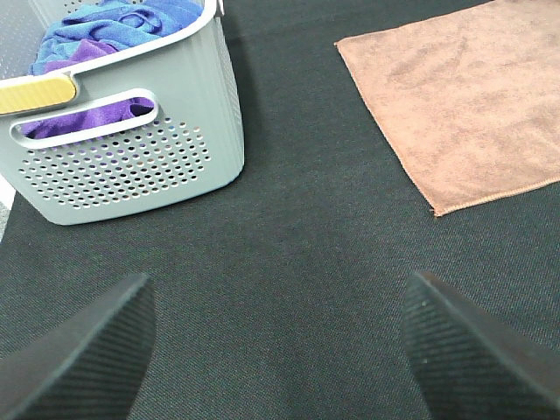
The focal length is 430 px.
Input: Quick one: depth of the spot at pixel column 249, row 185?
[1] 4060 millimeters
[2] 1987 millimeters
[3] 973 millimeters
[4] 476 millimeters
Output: [4] 476 millimeters
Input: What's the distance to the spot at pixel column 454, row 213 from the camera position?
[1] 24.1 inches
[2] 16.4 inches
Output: [2] 16.4 inches
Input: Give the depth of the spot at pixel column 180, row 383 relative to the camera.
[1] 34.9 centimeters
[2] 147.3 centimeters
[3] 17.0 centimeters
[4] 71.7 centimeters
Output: [1] 34.9 centimeters
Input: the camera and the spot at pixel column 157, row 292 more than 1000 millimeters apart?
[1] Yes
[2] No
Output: [2] No
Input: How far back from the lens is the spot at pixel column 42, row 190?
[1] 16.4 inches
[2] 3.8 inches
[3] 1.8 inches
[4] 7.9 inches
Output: [1] 16.4 inches
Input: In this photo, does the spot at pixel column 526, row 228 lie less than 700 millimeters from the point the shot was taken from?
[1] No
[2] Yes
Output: [2] Yes
